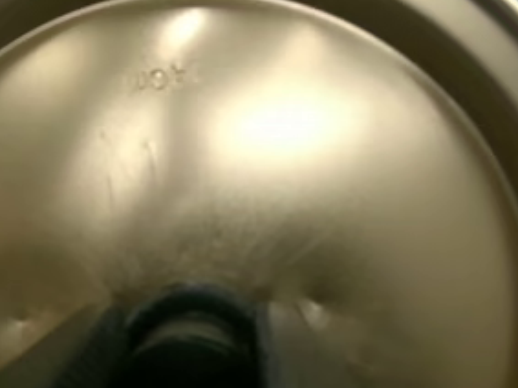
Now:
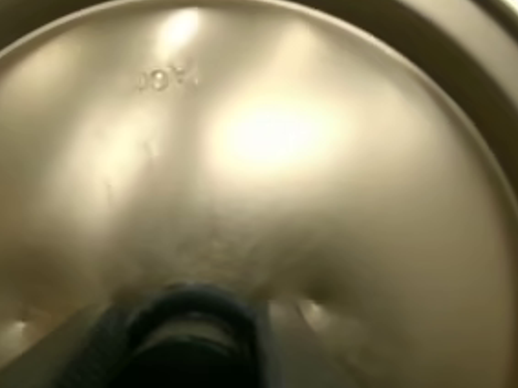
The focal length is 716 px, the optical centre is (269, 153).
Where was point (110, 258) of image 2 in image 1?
moved
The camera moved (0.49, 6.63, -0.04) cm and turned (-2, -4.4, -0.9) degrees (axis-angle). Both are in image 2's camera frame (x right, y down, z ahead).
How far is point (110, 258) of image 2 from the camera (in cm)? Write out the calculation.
Same point in image 1: it moved, so can't triangulate
Estimated depth ≈ 14.2 cm
